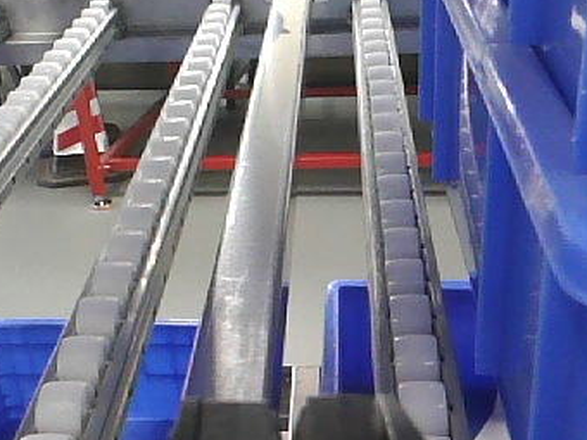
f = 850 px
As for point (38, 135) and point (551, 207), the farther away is point (38, 135).
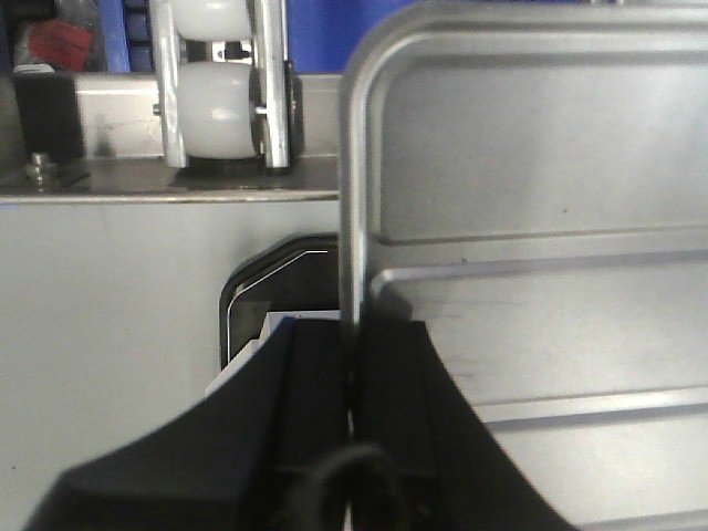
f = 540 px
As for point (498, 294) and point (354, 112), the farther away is point (498, 294).
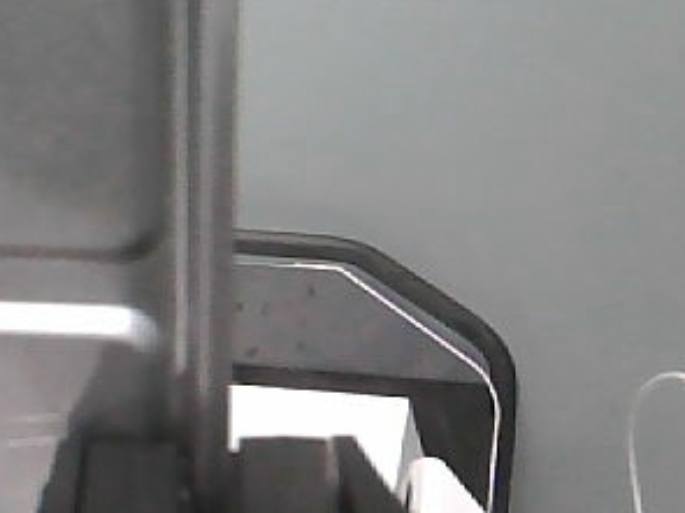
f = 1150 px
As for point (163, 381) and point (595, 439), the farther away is point (595, 439).
